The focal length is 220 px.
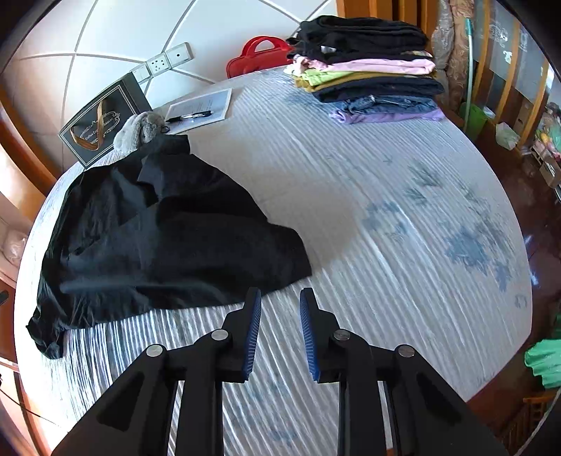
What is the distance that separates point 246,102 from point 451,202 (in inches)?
17.56

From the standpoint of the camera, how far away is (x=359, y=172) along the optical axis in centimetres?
26.7

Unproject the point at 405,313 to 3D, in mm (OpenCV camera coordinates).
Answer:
(123, 73, 176)

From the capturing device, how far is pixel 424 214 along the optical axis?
22.2 cm

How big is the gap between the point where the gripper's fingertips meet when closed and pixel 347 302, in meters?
0.094

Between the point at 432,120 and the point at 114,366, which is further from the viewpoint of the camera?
the point at 432,120

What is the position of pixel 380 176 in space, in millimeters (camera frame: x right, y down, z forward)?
(136, -82, 259)

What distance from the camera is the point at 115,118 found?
395 mm

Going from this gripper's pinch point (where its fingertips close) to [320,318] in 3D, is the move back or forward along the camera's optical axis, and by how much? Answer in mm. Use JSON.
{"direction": "back", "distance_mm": 39}

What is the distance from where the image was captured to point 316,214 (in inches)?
9.67

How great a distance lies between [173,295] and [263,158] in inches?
8.85

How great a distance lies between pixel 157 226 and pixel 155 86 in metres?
0.793

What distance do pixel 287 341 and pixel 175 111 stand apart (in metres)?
0.571

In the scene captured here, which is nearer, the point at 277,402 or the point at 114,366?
the point at 277,402

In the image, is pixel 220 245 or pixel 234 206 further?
pixel 234 206

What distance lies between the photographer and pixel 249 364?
0.231ft

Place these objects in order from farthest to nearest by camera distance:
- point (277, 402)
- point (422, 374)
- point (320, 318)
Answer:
1. point (277, 402)
2. point (320, 318)
3. point (422, 374)

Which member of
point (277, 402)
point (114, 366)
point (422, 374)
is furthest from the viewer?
point (114, 366)

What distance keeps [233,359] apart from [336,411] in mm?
153

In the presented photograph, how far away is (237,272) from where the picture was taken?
208mm

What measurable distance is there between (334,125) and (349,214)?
186 millimetres

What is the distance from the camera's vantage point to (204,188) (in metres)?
0.257

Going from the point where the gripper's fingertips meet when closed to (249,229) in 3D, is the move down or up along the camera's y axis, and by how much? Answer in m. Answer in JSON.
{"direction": "up", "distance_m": 0.045}

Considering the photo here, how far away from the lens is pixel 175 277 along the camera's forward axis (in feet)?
0.663

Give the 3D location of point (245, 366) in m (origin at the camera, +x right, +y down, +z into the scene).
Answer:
(-0.012, 0.045, 0.066)

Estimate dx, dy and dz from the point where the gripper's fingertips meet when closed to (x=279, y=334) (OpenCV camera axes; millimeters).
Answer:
(-1, 54, 59)

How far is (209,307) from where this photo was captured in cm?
21.3
